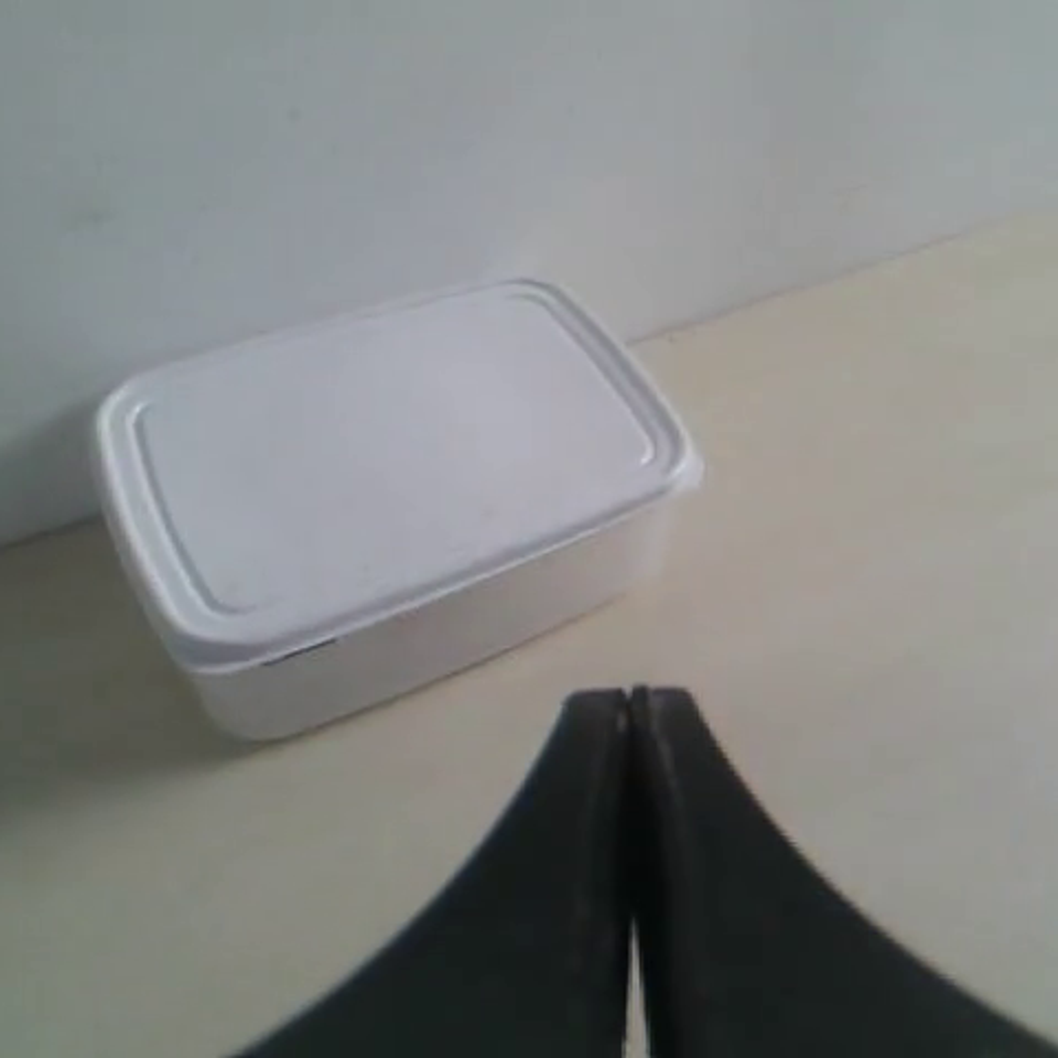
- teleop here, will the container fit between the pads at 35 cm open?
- yes
